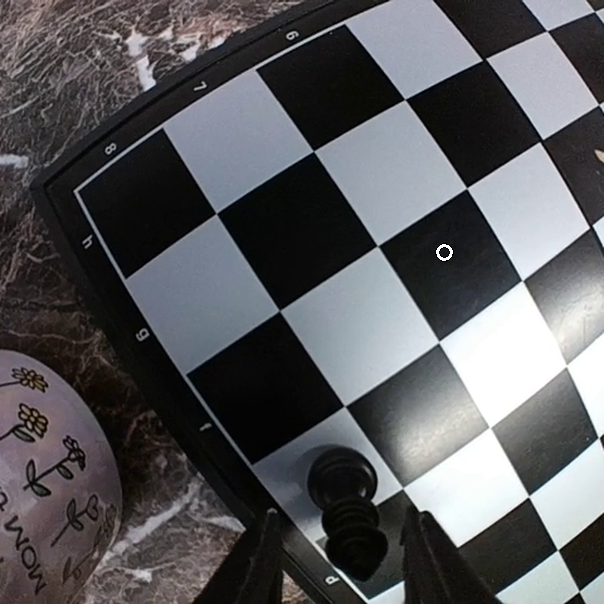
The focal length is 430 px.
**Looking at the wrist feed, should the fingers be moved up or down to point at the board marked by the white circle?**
up

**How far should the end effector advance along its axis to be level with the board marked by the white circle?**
approximately 5.0 centimetres

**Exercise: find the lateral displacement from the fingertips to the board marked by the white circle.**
right: 2.8 centimetres

